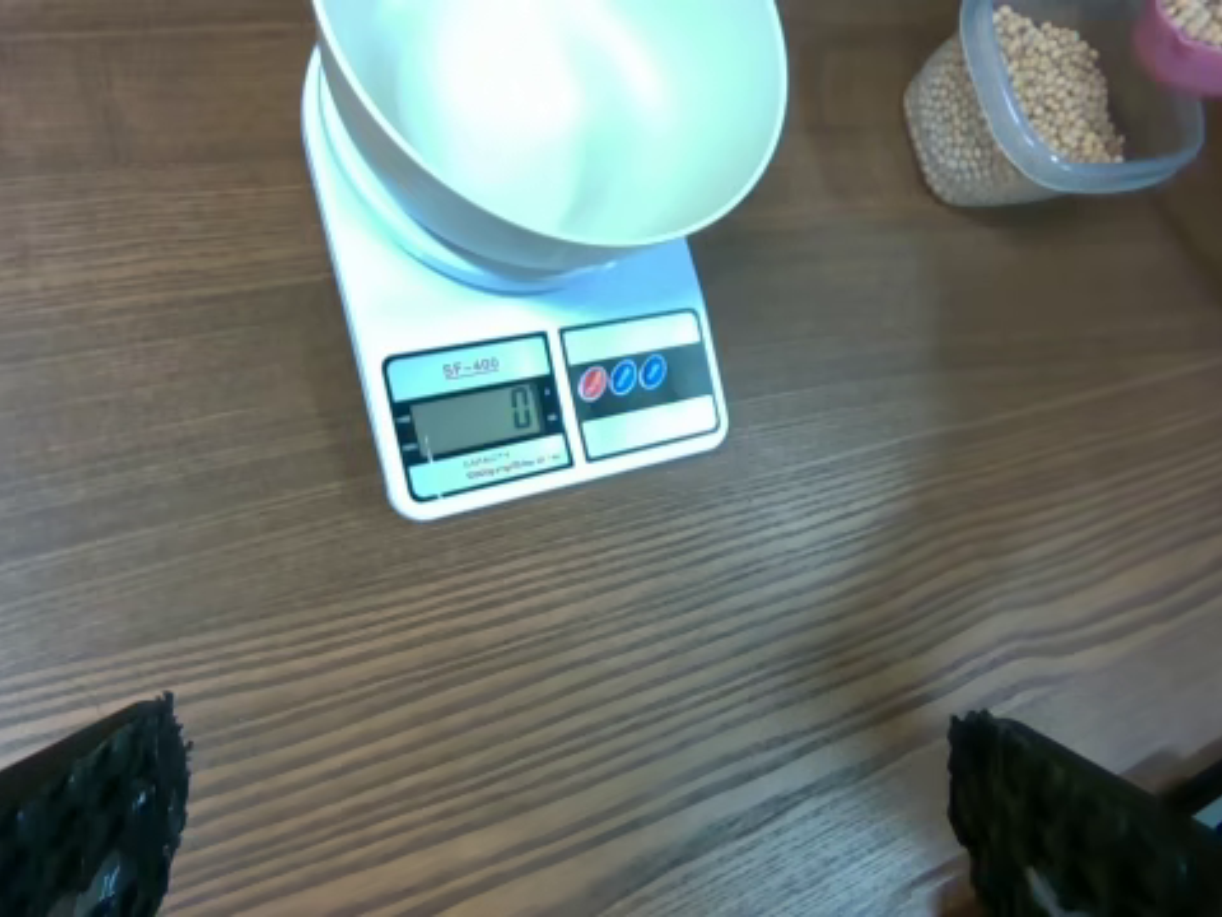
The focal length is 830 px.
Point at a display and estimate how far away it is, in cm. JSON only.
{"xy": [479, 419], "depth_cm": 31.7}
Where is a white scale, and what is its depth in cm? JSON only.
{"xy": [543, 390], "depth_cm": 32.8}
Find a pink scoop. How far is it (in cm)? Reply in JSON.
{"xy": [1210, 72], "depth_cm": 37.9}
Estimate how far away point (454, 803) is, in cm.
30.6
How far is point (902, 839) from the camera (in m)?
0.382
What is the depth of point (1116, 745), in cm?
44.7
